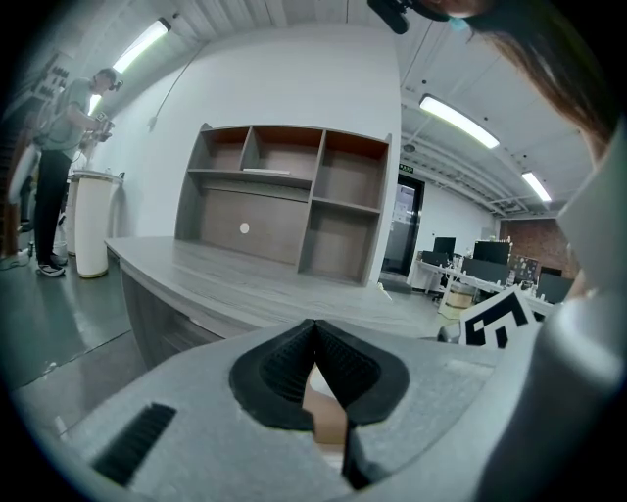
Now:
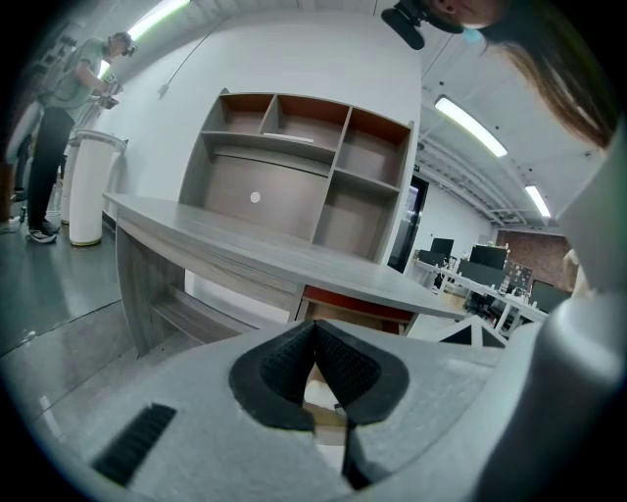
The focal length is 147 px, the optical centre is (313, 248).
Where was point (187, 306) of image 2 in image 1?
[192, 333]
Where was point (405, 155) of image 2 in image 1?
[384, 171]
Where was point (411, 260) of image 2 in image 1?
[415, 262]
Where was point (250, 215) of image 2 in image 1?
[241, 245]
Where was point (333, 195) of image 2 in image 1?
[317, 220]
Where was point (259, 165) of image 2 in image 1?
[244, 196]
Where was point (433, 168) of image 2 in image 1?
[427, 167]
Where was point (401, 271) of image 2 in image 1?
[406, 274]
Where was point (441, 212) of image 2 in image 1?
[440, 209]
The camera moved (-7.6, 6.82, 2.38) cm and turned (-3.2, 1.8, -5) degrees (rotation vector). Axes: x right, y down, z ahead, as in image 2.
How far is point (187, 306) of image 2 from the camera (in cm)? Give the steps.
In image 1: (192, 333)
Lens distortion: too large to triangulate
Depth by eye ≈ 52.8 cm
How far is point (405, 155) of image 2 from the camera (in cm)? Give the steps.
In image 1: (384, 171)
Lens distortion: too large to triangulate
Depth by eye ≈ 46.2 cm
